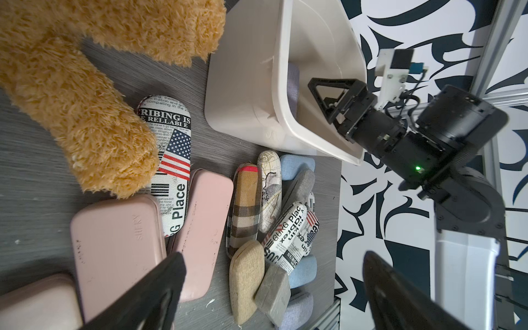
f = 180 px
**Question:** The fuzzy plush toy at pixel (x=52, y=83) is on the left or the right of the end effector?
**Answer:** left

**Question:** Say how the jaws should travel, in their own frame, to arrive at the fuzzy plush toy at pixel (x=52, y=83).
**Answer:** Left 158 mm, up 73 mm, forward 80 mm

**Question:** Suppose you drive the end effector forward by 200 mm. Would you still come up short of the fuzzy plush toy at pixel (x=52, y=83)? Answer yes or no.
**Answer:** No

